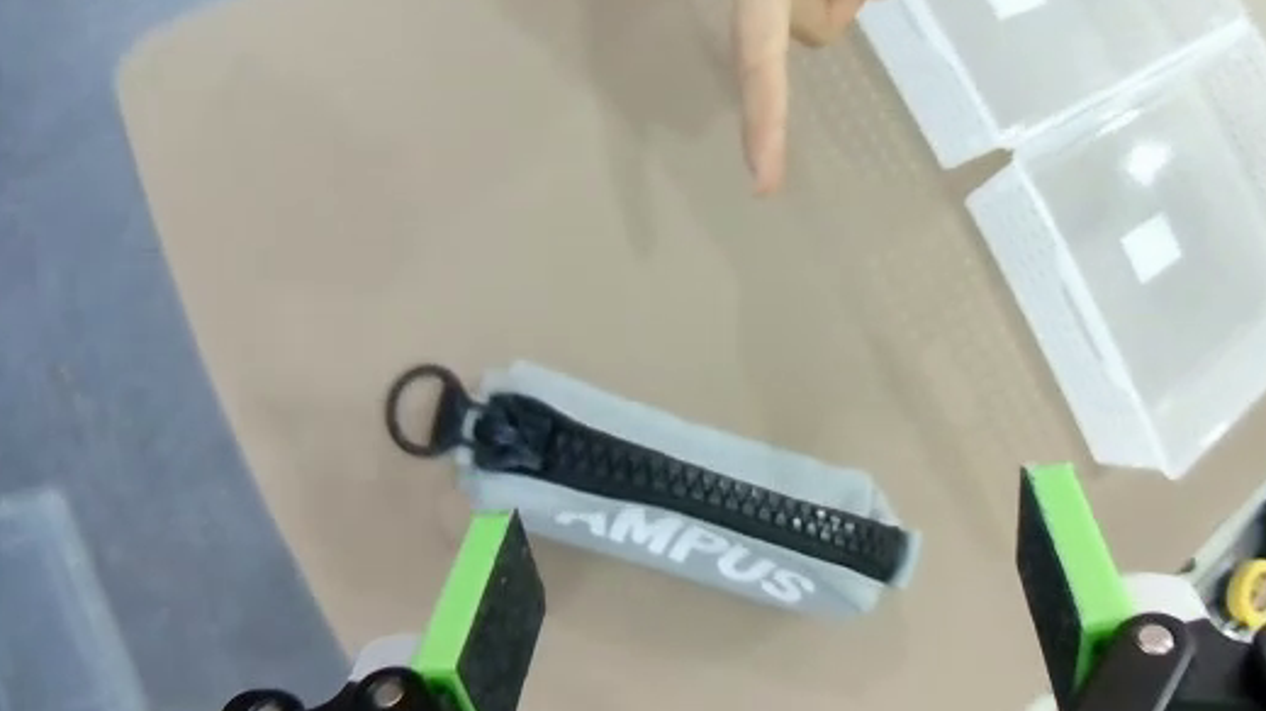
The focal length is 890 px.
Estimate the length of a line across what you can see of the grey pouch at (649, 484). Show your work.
Real size: about 7.5 cm
Edges: (626, 559), (671, 418)
Size in pixels = sqrt((671 - 626)^2 + (559 - 418)^2) = 148 px
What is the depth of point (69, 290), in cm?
116.9
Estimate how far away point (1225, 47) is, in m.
0.58
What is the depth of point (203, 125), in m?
0.42
